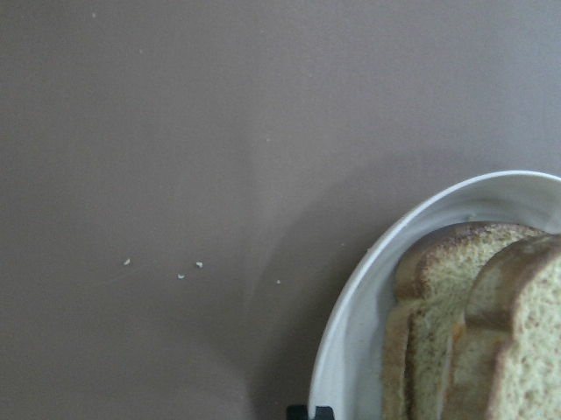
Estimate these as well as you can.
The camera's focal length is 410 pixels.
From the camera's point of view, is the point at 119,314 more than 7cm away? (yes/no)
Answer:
Yes.
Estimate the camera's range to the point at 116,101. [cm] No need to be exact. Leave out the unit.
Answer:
16
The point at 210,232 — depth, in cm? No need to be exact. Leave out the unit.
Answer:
17
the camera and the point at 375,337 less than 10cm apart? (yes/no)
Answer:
No.
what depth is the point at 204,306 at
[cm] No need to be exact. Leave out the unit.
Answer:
17
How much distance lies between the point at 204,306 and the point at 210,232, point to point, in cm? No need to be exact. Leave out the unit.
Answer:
3
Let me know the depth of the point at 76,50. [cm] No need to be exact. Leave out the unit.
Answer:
16
